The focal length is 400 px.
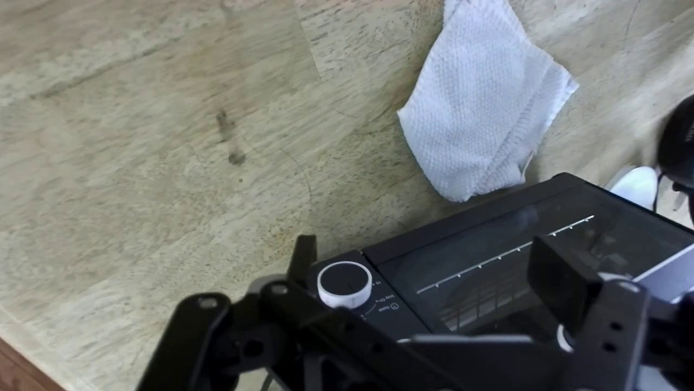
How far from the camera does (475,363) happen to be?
89 mm

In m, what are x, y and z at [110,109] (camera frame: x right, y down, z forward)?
(-0.153, -0.057, 0.254)

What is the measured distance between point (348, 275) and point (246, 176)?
110 millimetres

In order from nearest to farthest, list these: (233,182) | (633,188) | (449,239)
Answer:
(233,182), (449,239), (633,188)

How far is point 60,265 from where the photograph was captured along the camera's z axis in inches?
10.73

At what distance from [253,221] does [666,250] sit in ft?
1.170

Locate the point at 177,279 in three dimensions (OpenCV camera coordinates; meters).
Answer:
(-0.136, 0.064, 0.314)

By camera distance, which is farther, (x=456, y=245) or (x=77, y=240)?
(x=456, y=245)

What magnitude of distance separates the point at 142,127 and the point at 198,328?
0.212m

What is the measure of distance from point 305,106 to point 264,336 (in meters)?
0.229

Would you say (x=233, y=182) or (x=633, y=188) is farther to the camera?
(x=633, y=188)

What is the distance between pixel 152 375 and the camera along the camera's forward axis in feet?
0.273

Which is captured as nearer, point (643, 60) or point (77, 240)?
point (77, 240)

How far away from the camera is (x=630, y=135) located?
0.538 meters

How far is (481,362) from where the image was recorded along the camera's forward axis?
0.089m

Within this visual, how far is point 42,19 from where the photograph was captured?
0.225 metres

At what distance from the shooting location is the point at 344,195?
359 millimetres

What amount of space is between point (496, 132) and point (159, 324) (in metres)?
0.349

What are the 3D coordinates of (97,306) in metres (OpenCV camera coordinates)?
(-0.186, 0.080, 0.294)

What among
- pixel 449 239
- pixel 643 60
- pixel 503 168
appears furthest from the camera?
pixel 643 60

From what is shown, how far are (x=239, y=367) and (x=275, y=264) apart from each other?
24.1 cm

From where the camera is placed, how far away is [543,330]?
11.21 inches

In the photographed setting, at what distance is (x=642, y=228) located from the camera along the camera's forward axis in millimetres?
374
